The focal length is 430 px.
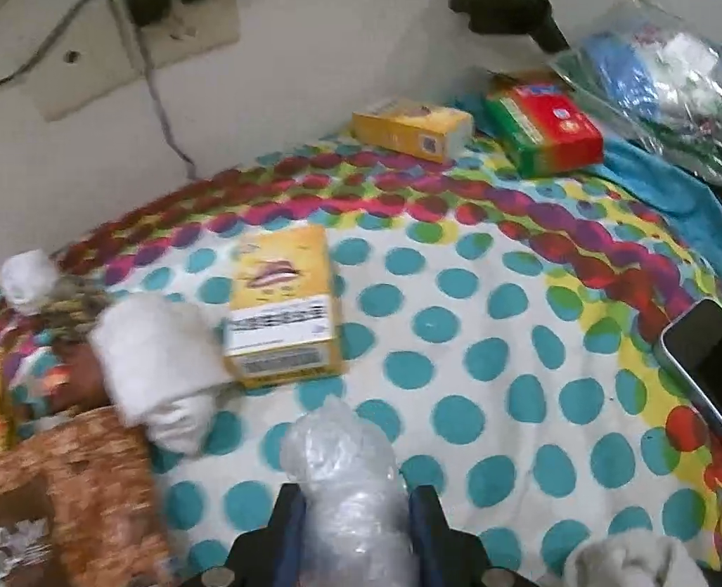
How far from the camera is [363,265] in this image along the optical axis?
0.261 meters

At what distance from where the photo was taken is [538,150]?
0.294 m

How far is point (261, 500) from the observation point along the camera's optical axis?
0.555 feet

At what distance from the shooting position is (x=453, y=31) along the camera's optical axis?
362 millimetres

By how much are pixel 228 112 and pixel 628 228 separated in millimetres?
329

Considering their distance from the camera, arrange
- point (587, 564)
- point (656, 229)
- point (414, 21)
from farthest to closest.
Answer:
point (414, 21)
point (656, 229)
point (587, 564)

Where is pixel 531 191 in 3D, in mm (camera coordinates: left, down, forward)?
(-126, -81, 302)

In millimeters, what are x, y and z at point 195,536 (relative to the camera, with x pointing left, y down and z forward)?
(75, 104, 159)

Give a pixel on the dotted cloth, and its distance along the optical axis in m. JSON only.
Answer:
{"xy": [505, 346], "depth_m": 0.202}

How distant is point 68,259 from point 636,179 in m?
0.494

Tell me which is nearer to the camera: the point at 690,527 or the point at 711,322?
the point at 690,527

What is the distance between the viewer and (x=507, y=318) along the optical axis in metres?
0.212

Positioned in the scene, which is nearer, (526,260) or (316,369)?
(316,369)

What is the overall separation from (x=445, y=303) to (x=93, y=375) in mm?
192

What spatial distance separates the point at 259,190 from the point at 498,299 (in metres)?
0.208

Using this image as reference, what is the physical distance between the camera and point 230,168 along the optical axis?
371 mm

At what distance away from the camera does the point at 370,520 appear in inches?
3.83

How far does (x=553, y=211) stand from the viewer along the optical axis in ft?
0.930
